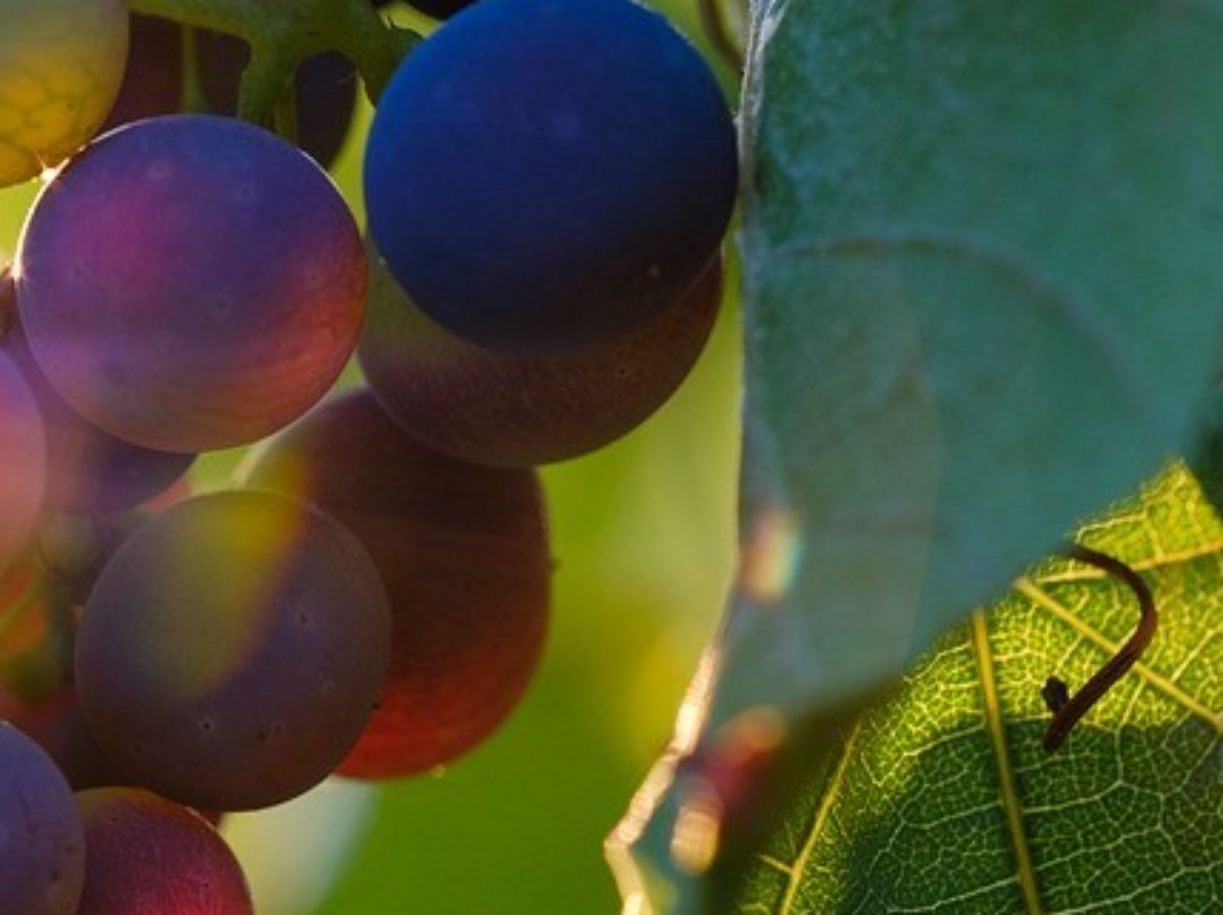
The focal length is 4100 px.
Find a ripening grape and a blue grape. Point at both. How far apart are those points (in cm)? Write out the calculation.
Ripening grape: pixel (426, 574), depth ≈ 17.7 cm
Blue grape: pixel (551, 169), depth ≈ 15.1 cm
Difference in the image plane ≈ 1.6 cm
Depth difference = 17.7 − 15.1 = 2.6 cm
Distance = √(difference in the image plane² + depth difference²) = √(1.6² + 2.6²) = 3.1 cm
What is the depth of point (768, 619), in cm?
12.9
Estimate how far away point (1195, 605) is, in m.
0.172
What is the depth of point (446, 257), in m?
0.154
